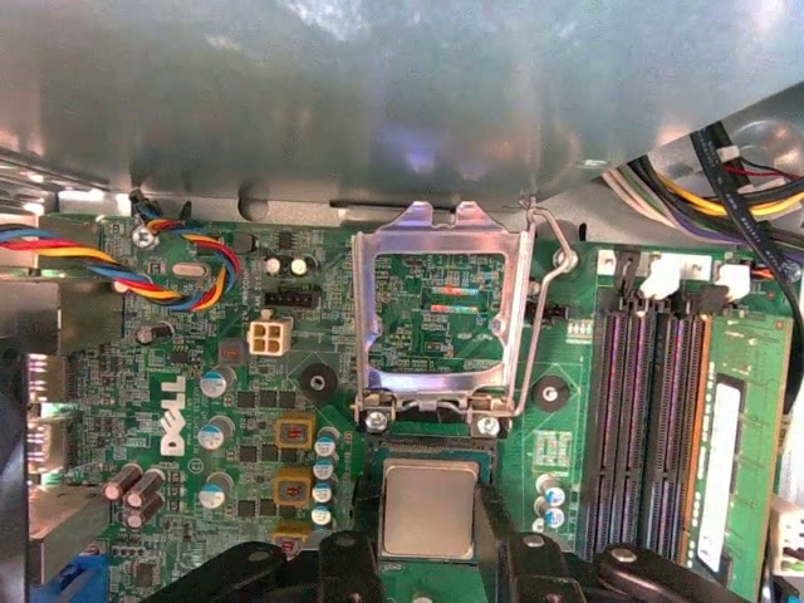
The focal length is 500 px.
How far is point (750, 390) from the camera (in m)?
0.134
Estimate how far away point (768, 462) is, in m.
0.127
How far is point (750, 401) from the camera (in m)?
0.134
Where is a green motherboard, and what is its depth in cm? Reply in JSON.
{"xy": [436, 298], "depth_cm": 16.0}
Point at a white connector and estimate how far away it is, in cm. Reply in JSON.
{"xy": [269, 333], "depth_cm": 14.8}
